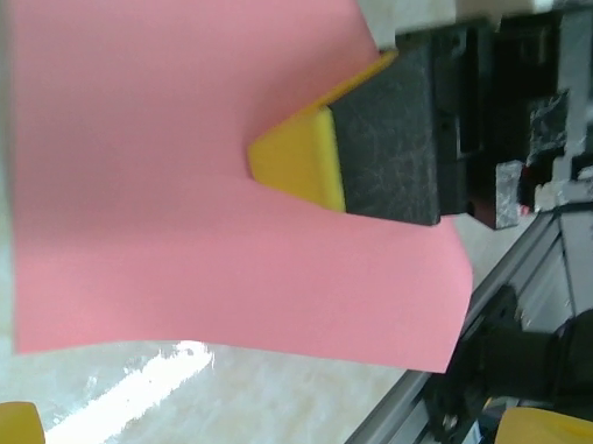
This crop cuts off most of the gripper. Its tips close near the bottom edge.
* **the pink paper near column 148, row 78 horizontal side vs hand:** left
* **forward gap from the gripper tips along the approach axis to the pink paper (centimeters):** 9
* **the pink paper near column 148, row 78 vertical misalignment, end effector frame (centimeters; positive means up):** 6
